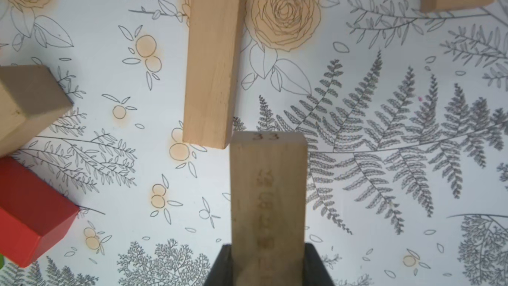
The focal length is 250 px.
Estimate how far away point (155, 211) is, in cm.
16.7
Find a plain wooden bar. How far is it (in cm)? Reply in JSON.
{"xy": [217, 8], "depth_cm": 12.4}
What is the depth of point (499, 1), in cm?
12.6
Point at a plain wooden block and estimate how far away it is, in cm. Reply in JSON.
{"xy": [269, 157], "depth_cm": 7.8}
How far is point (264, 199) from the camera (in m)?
0.08
